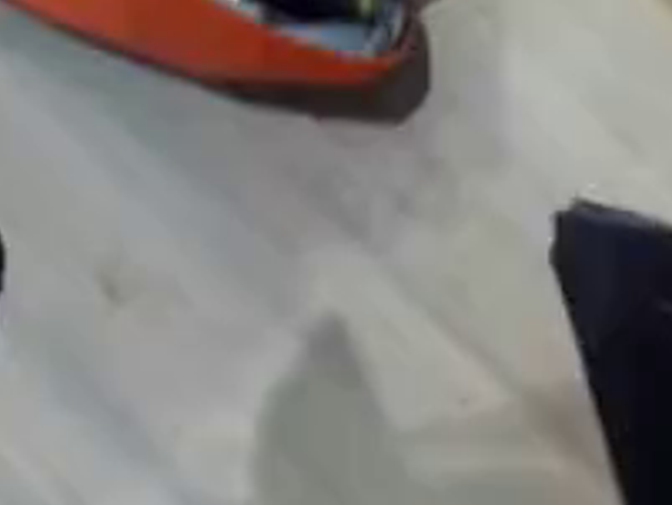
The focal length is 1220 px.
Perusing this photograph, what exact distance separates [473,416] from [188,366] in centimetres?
10.3

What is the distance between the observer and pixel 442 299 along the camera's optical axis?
0.438 m

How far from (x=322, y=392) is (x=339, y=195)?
0.071 m

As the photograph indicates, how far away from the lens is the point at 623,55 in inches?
17.11

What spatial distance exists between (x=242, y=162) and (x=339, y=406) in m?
0.095

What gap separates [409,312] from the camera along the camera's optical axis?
440mm

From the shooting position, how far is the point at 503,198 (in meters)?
0.437

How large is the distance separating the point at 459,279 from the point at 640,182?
2.80 inches

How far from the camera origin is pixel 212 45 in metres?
0.387

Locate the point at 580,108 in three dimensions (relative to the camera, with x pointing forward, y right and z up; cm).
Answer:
(43.6, 8.6, 5.1)

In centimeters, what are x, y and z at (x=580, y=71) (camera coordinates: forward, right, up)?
(43.6, 8.6, 6.5)

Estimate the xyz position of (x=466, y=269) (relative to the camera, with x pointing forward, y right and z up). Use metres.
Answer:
(0.438, 0.046, -0.005)

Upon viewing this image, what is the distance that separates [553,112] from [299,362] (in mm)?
127

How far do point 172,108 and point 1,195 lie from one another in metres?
0.074

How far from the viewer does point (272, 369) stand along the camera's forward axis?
44.5 centimetres

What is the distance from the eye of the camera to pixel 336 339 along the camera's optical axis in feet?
1.451

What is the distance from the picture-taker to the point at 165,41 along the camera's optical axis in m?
0.396

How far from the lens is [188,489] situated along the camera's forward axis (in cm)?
44.6
